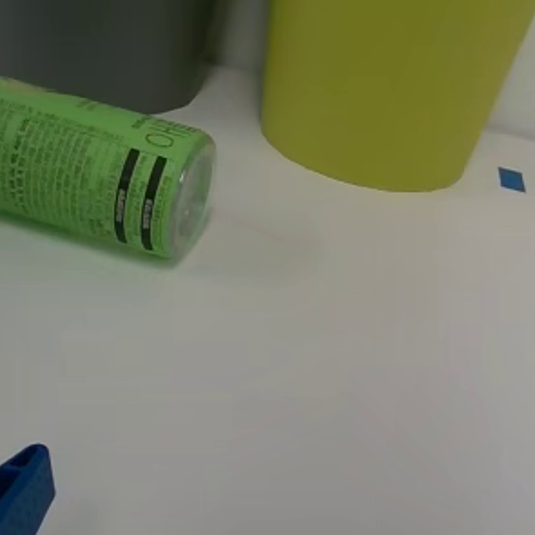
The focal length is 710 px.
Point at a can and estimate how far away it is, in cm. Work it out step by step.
Pixel: (84, 167)
Edge pixels: (24, 218), (57, 94)
Size in the image = √((57 − 24)² + (218 − 94)²) = 128 px
Actual size ≈ 6.1 cm
Distance from the camera = focal length × actual size ÷ size in the image = 710 × 6.1 ÷ 128 = 33.8 cm
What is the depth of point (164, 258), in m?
0.354
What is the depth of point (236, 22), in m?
0.606
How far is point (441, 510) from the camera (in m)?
0.256
